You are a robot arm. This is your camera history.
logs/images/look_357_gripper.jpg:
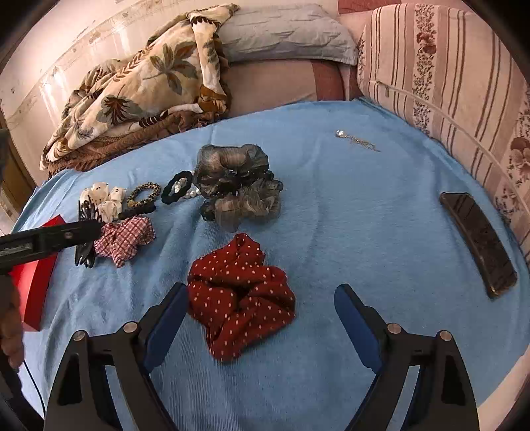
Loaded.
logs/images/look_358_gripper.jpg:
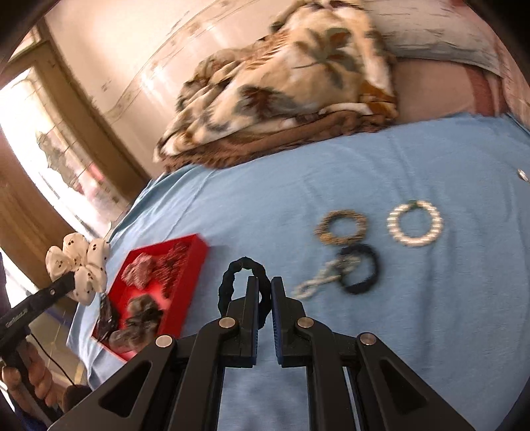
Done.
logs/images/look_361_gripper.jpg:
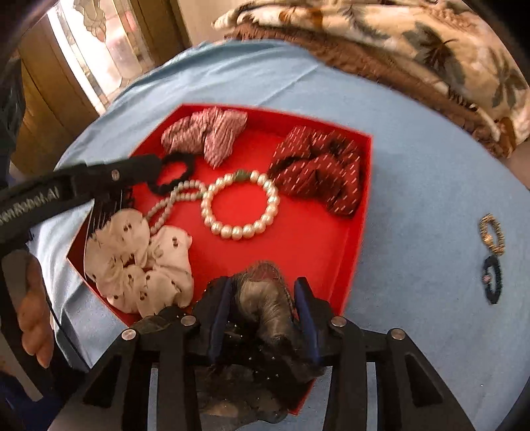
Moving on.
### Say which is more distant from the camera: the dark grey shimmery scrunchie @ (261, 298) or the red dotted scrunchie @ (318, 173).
The red dotted scrunchie

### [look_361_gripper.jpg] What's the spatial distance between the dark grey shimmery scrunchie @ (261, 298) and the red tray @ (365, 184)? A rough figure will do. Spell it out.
One hundred fourteen millimetres

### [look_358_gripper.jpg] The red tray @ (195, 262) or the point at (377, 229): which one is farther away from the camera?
The red tray @ (195, 262)

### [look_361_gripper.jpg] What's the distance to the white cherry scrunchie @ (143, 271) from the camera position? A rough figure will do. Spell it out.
One hundred twenty-four millimetres

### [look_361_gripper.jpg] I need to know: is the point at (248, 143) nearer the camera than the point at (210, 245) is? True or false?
False

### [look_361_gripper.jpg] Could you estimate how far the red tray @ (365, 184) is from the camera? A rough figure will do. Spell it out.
One hundred forty-one millimetres

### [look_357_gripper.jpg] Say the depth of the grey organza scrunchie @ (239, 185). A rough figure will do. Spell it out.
Two hundred five millimetres

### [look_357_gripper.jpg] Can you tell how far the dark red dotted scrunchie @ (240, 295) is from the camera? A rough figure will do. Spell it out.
One hundred thirty-seven millimetres

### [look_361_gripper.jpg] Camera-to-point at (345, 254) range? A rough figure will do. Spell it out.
One hundred thirty-nine millimetres

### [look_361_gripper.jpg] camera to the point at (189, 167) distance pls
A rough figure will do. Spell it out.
One hundred ninety-three millimetres

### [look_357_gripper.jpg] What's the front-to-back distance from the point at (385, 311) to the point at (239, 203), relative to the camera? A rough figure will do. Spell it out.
Sixty millimetres

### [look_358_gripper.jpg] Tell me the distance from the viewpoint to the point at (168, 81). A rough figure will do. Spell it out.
Seven hundred eight millimetres

